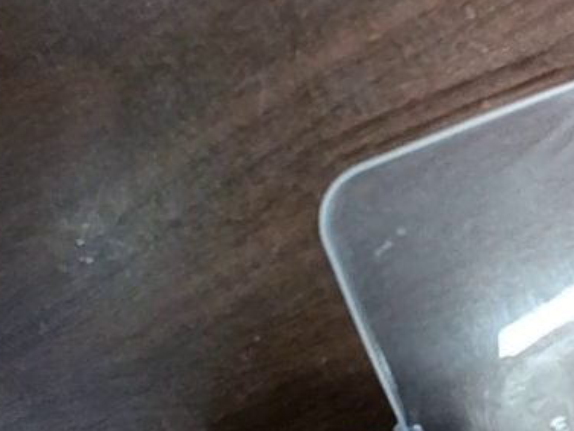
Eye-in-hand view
Length of the straight line joining the spot at pixel (61, 427) and the spot at pixel (506, 314)?
a) 204 millimetres b) 100 millimetres c) 416 millimetres
b)
Length of the straight line joining the spot at pixel (291, 369) and the spot at pixel (296, 11)?
a) 69 millimetres b) 118 millimetres
a)
Length of the straight line joining the spot at pixel (439, 297) and the spot at pixel (255, 344)?
a) 18 millimetres b) 26 millimetres c) 37 millimetres d) 13 millimetres
c)
I'm checking: the spot at pixel (255, 344) further than 190 millimetres from the camera?
a) No b) Yes
a)
How far does the spot at pixel (501, 344) lie from the point of view of this shot?
a) 172 millimetres b) 93 millimetres c) 317 millimetres
b)
